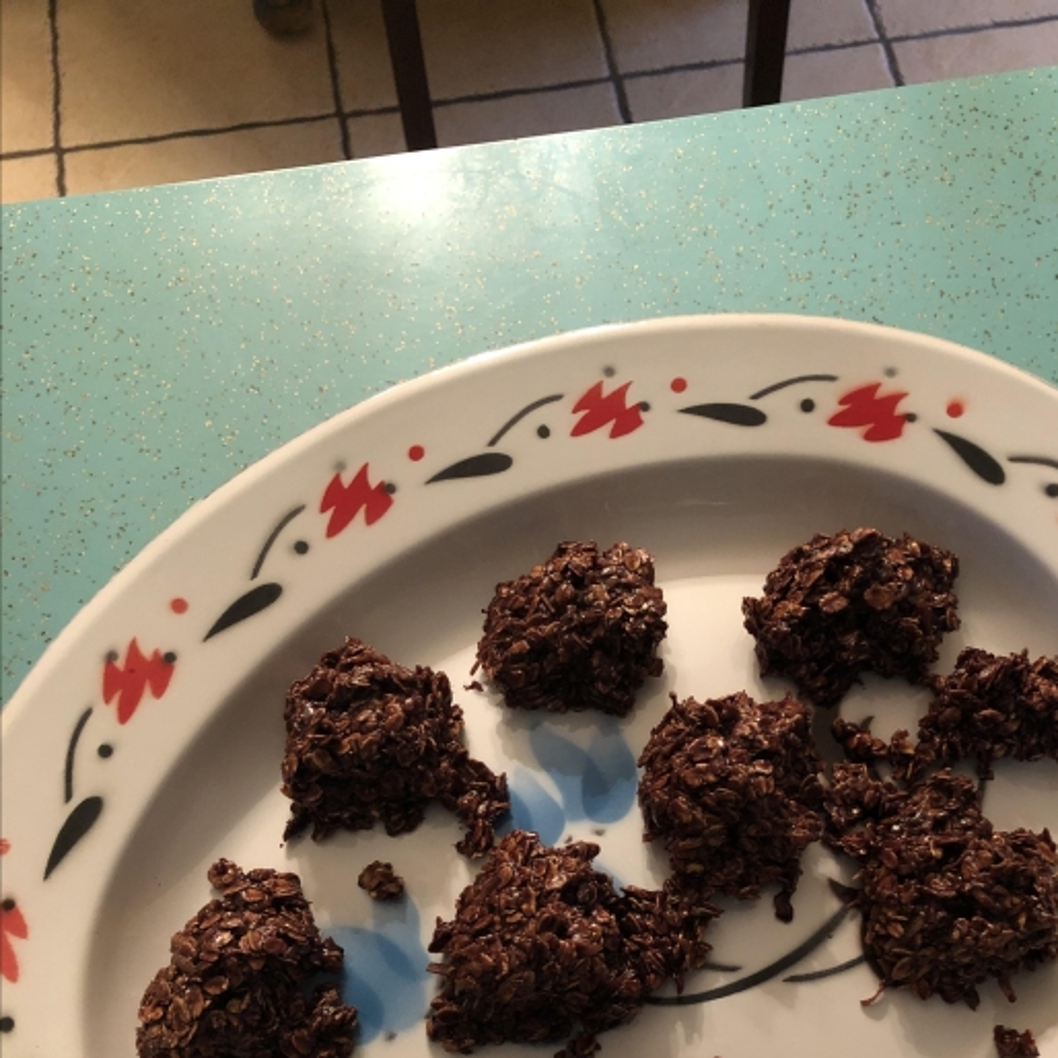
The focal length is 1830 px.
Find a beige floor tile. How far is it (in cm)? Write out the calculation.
Location: (202, 157)
Edges: (64, 175), (340, 140)
Span in the image = sqrt((340 - 64)**2 + (175 - 140)**2) = 278 px
Physical span ~ 29.0 cm
Depth = focal length * physical span / span in the image = 1830 * 29.0 / 278 = 190.9 cm
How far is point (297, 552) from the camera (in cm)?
109.4
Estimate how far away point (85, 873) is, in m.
1.03
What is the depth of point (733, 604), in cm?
112.5
